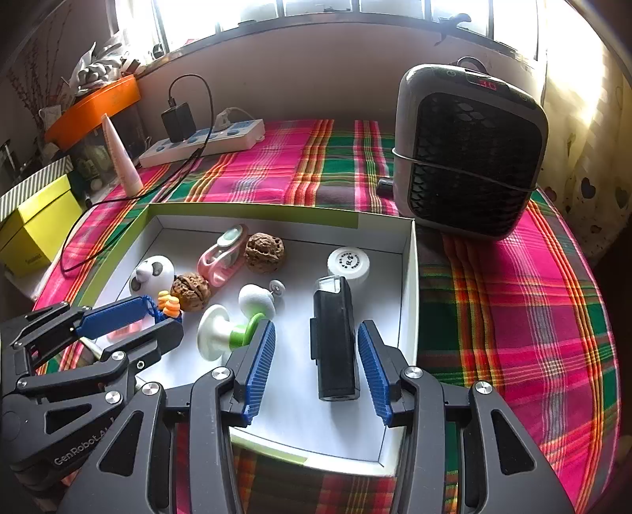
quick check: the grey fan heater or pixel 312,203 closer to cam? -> the grey fan heater
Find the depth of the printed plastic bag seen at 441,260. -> The camera can't see the printed plastic bag from here.
